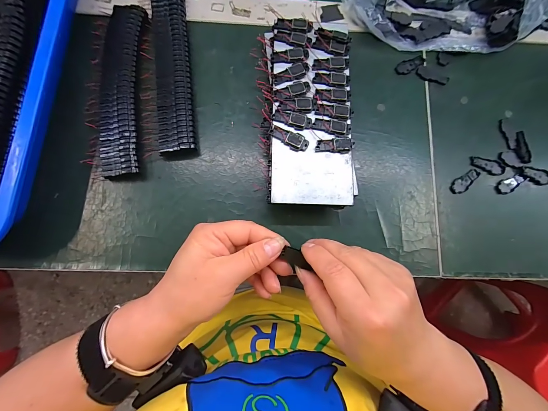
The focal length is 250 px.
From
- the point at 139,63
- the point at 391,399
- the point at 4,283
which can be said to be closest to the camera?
the point at 391,399

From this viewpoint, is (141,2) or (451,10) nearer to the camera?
(141,2)

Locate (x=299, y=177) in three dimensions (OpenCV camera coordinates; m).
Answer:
(0.024, -0.027, 0.237)

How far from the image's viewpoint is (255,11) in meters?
0.305

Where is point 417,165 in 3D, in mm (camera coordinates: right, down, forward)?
(167, -47, 286)

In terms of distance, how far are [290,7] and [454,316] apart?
4.049ft

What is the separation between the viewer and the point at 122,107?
0.865 ft

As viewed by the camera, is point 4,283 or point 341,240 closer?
point 341,240

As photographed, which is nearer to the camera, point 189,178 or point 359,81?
point 189,178

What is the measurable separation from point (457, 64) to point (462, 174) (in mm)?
144

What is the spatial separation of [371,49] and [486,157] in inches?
7.46

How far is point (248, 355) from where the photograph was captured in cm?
24.9

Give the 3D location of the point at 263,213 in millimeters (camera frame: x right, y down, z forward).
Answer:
(-12, 8, 269)

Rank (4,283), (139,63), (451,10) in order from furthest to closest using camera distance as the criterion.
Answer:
(4,283), (451,10), (139,63)

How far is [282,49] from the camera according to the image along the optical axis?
0.254 meters

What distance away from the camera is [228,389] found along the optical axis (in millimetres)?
199

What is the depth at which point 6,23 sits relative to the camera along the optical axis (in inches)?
8.96

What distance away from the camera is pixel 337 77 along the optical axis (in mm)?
253

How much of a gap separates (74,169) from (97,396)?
211 mm

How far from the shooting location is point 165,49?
0.277 metres

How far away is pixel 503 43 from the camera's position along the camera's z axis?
30.7 centimetres

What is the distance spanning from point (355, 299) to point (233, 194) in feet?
0.533

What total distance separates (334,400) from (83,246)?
10.84 inches
